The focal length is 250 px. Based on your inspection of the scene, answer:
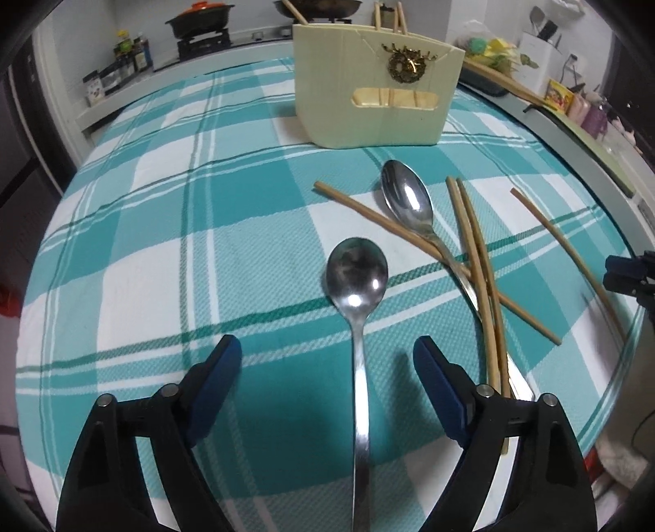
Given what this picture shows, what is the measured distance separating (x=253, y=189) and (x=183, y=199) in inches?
2.57

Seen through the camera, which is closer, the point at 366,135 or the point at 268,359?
the point at 268,359

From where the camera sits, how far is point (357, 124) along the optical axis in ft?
0.684

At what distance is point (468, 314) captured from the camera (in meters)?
0.139

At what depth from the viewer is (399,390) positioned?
0.381 ft

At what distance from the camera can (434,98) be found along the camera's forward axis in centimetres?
19.3

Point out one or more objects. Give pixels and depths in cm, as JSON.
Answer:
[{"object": "cream utensil holder", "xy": [369, 106], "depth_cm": 19.3}, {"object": "steel spoon", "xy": [357, 278], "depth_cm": 13.6}]

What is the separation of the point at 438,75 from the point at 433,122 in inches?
2.28

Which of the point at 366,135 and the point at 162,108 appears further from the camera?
the point at 162,108

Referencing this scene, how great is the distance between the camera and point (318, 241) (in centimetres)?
16.6

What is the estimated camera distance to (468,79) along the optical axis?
405 mm

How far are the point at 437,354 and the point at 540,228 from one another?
0.211 meters

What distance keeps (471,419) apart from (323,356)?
0.267 feet

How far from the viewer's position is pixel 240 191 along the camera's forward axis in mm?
193

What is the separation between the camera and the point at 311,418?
0.108 metres

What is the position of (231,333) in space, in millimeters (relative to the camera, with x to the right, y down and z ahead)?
(-52, 35, 131)

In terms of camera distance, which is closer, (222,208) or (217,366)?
(217,366)

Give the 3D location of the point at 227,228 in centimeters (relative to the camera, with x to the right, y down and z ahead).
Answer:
(-7.1, -3.1, 17.1)
